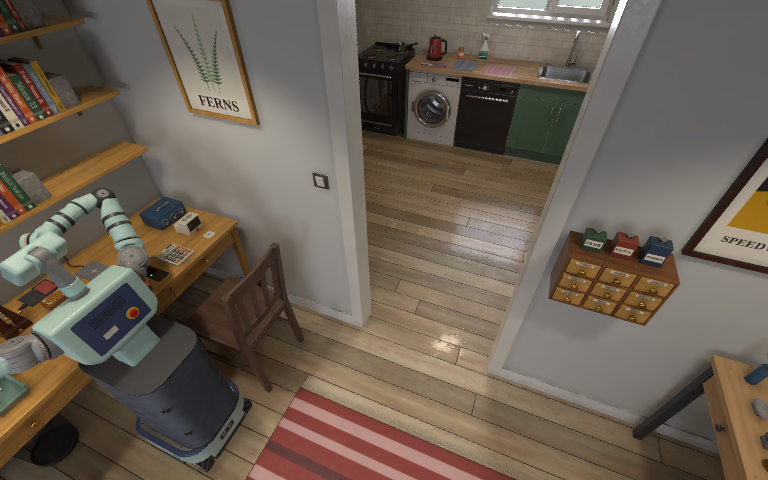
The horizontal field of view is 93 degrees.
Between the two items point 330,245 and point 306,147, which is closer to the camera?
point 306,147

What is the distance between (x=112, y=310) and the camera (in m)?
1.361

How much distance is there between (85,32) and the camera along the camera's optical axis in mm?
1799

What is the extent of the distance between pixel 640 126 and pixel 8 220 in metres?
2.501

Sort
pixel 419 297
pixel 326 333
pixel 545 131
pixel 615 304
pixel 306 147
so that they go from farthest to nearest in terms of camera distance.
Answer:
pixel 545 131 > pixel 419 297 > pixel 326 333 > pixel 306 147 > pixel 615 304

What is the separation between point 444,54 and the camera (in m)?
4.043

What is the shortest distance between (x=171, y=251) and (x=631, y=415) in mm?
2753

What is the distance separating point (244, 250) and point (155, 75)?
3.841ft

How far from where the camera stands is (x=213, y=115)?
1.792 meters

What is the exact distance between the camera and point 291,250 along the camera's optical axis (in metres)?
2.324

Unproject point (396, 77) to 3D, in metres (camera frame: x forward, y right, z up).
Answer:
(4.120, 0.142, 1.844)

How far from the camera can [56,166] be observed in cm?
187.6

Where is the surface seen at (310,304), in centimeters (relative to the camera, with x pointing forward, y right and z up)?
(264.8, -53.6, -47.0)

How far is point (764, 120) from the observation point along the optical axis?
3.336 feet

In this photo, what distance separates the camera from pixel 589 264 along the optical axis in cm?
134.8

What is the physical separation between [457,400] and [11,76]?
2.654m

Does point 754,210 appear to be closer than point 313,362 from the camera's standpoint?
Yes

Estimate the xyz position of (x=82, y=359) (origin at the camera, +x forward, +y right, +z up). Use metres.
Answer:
(1.290, -1.071, -0.425)

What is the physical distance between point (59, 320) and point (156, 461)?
3.892 ft

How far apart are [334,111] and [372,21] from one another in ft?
11.730

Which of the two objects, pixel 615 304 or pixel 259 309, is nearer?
pixel 615 304

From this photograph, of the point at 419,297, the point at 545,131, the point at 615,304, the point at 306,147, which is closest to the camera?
the point at 615,304

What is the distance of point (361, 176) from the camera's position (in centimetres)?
184.0
